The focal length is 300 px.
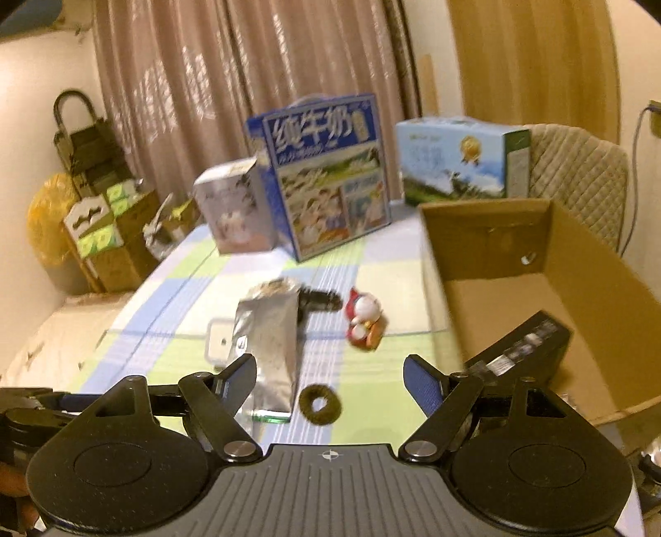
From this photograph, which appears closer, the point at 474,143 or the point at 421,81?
the point at 474,143

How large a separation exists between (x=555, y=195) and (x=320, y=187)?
0.576m

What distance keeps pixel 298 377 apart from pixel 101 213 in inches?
63.96

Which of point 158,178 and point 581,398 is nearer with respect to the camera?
point 581,398

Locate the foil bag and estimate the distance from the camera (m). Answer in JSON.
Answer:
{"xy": [269, 343], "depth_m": 0.362}

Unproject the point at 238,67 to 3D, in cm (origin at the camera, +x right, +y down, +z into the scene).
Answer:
(-45.9, -111.2, 124.1)

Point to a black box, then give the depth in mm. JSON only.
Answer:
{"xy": [525, 346], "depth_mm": 228}

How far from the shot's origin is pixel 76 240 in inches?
44.81

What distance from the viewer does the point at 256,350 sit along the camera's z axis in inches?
13.84

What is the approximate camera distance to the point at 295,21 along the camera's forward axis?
43.66 inches

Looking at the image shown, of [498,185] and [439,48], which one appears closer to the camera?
[498,185]

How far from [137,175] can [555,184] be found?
2234mm

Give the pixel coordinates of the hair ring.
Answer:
[320, 404]

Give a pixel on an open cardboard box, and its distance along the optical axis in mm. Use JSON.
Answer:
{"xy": [587, 289], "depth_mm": 284}

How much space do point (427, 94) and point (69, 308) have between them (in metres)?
1.958

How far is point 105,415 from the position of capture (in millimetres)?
61

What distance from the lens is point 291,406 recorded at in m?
0.325

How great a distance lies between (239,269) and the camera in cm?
61.1

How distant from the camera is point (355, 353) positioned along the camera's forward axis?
38.0 cm

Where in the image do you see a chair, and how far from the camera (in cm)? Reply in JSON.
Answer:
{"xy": [578, 178], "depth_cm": 55.8}

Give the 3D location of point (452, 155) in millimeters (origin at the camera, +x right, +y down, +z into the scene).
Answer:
(239, -252, 530)

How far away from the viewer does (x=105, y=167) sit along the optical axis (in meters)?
1.528
